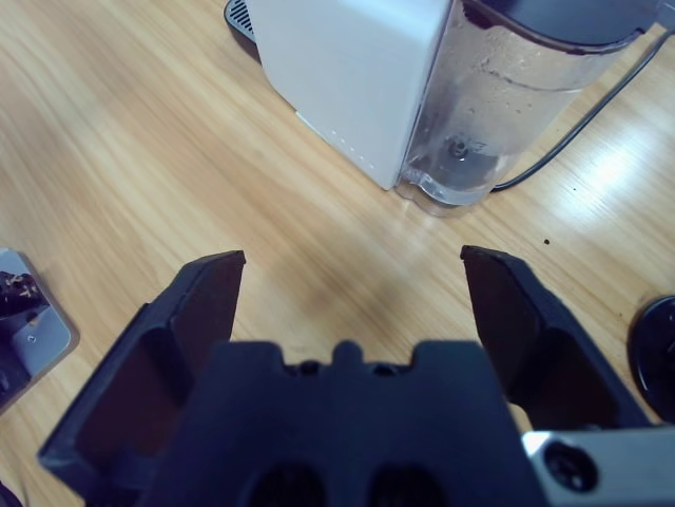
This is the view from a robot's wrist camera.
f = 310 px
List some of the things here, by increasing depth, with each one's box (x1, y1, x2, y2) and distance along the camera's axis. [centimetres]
1. white coffee machine: [246, 0, 661, 206]; 18.1 cm
2. black round object: [628, 296, 675, 424]; 24.6 cm

